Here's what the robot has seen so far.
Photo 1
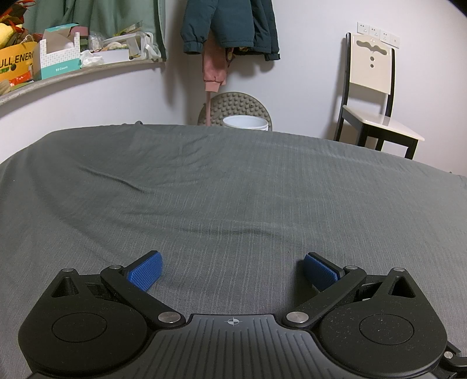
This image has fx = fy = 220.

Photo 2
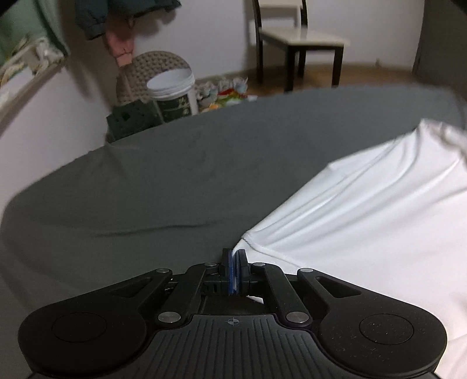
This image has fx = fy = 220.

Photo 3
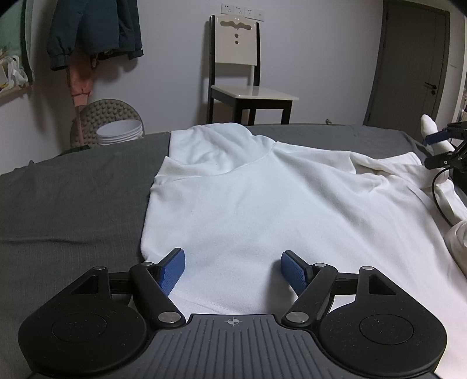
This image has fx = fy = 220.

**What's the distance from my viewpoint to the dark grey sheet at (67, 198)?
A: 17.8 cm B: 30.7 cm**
A: 17.8 cm

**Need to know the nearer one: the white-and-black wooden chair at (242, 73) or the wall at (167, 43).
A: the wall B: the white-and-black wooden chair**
A: the wall

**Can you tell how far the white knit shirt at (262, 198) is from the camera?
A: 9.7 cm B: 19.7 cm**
B: 19.7 cm

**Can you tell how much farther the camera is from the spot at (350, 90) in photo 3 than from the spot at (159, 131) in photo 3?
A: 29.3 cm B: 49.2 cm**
B: 49.2 cm

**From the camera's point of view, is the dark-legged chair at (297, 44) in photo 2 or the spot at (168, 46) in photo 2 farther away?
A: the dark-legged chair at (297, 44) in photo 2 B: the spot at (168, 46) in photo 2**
B: the spot at (168, 46) in photo 2

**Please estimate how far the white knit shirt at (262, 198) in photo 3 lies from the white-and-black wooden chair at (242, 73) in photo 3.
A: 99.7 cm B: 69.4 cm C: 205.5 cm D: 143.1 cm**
D: 143.1 cm

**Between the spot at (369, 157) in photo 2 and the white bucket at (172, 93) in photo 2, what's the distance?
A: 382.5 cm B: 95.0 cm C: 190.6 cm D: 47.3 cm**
B: 95.0 cm

